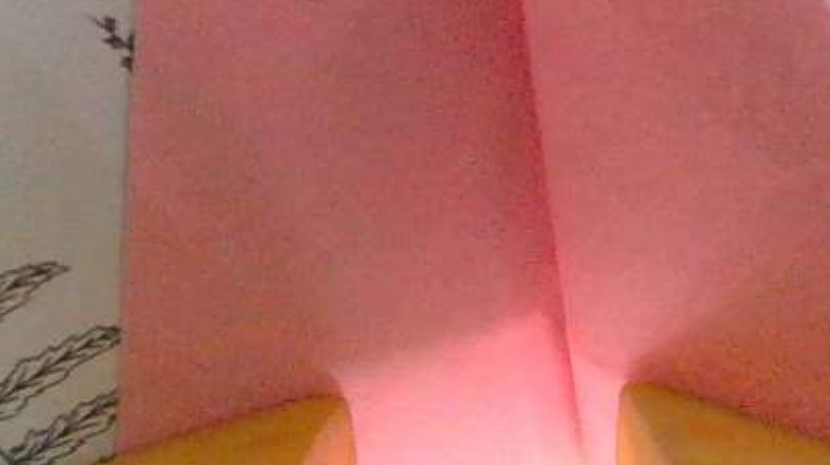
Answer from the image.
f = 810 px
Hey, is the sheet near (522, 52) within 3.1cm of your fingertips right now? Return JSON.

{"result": false}

